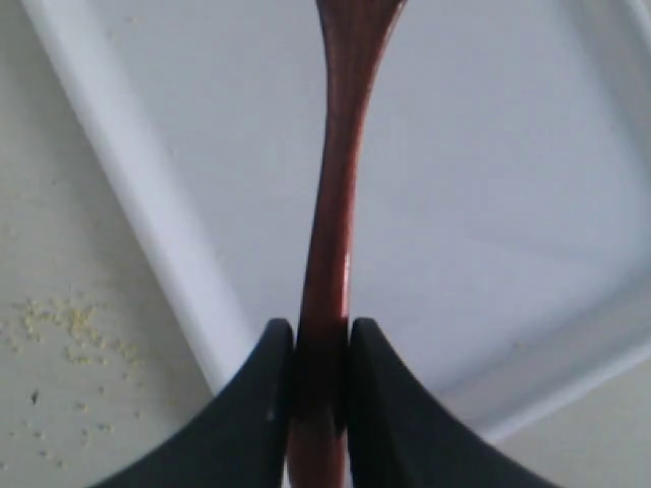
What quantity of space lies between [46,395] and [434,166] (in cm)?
15.6

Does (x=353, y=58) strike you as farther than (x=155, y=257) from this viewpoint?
No

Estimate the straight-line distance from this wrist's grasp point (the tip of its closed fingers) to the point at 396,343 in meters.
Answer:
0.06

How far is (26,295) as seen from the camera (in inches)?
6.78

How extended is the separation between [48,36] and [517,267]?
0.586 ft

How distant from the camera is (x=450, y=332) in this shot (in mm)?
179

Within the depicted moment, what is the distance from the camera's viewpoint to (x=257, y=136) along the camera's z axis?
0.18 metres

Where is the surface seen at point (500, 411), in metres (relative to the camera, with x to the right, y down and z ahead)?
(0.061, 0.064, 0.173)

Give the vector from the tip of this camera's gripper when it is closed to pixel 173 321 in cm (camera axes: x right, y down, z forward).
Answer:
(-5.1, 0.3, 5.5)

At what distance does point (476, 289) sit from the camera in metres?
0.18

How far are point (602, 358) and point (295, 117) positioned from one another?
13.6 cm

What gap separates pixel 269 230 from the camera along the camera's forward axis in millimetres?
176

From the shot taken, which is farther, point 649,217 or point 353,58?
point 649,217

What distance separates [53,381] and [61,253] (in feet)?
0.14

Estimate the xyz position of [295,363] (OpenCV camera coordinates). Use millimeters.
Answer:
(-6, 29, 102)

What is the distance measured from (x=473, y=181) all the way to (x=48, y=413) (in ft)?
0.55

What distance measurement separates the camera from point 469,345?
0.588ft

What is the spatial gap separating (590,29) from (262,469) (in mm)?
189

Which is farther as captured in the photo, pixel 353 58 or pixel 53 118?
pixel 53 118

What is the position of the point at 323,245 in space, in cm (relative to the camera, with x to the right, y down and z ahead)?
(0.0, 0.5, 10.6)

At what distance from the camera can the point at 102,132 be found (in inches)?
6.60

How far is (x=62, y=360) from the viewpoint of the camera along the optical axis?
0.567 ft

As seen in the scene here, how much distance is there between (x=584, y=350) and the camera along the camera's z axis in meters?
0.18

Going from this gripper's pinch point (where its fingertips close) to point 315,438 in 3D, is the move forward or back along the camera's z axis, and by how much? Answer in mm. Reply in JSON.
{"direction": "back", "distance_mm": 19}

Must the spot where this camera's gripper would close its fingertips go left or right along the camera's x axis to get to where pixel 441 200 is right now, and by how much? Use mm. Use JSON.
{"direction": "right", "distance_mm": 43}
